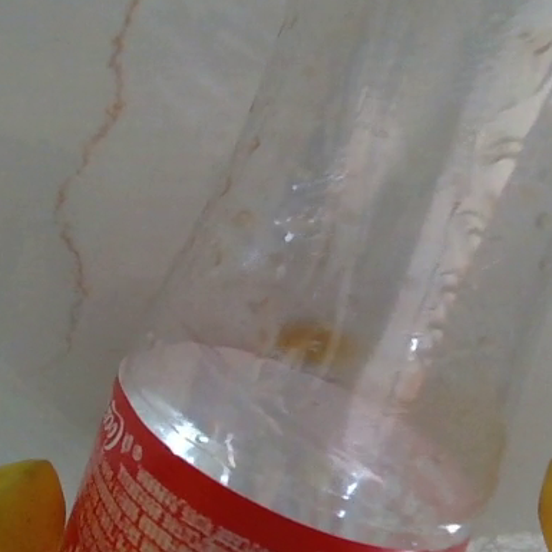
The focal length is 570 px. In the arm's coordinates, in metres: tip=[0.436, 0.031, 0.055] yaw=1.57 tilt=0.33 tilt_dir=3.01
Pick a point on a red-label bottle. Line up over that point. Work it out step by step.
Red-label bottle: at (334, 296)
Where the gripper would land: (301, 488)
Error right in the picture ≈ 0.009 m
Error up in the picture ≈ 0.028 m
Picture right, in the arm's axes = (cos(yaw), sin(yaw)) = (cos(1.57), sin(1.57)) = (0.001, 1.000)
Picture up, in the arm's axes = (-sin(yaw), cos(yaw)) = (-1.000, 0.001)
Move = error right × picture right + error up × picture up = 0.009 × (0.001, 1.000) + 0.028 × (-1.000, 0.001) = (-0.028, 0.009) m
Goal = tip + move = (0.436, 0.031) + (-0.028, 0.009) = (0.408, 0.040) m
Distance to move = √((-0.028)² + 0.009²) = 0.029 m
Lined up already (within 0.02 m)? 0.029 ≥ 0.02, so no
